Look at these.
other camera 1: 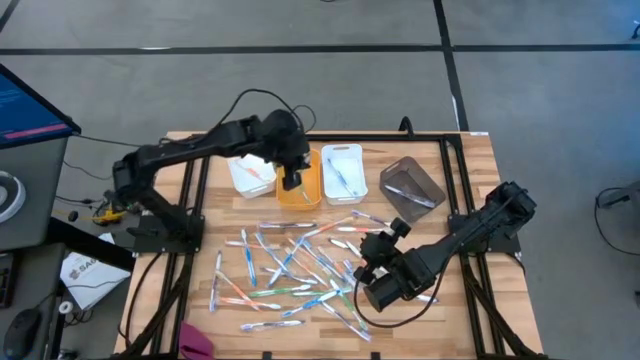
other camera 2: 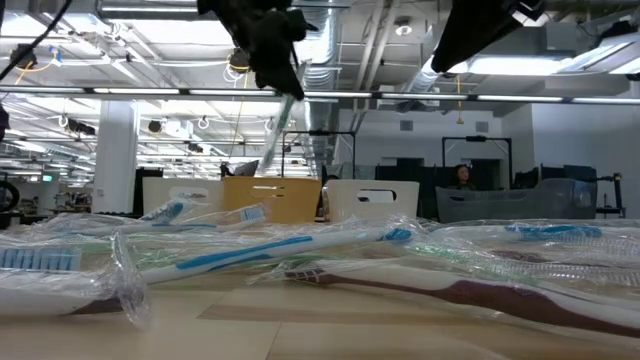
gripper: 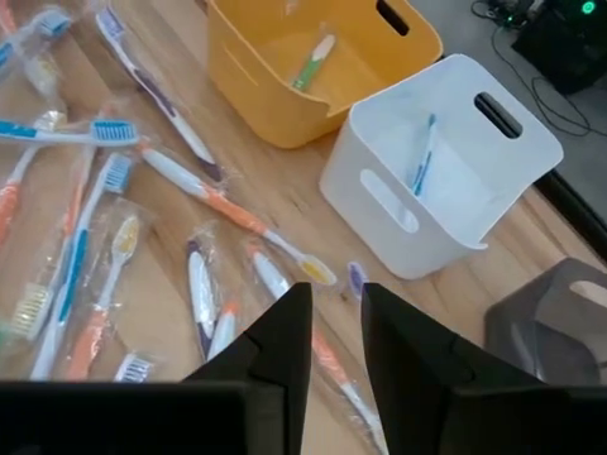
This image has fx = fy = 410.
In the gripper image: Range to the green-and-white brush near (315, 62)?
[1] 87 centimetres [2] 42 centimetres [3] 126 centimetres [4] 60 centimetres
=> 2
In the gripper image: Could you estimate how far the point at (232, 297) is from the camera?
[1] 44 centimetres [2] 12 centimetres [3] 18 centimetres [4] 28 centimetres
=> 4
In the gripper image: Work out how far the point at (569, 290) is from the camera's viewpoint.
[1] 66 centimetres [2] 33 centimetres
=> 2
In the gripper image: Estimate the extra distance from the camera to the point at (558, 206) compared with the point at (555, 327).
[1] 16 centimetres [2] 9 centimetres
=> 2
